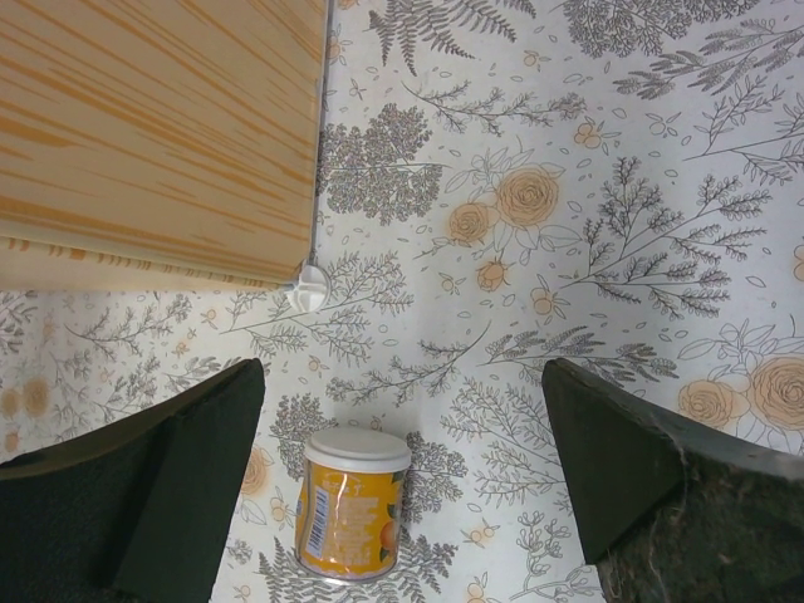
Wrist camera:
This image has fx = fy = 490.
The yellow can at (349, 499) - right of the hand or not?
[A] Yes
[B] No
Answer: B
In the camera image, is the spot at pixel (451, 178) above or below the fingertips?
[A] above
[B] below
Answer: A
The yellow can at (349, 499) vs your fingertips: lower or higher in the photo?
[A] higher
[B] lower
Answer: B
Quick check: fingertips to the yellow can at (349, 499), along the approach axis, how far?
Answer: 13 millimeters
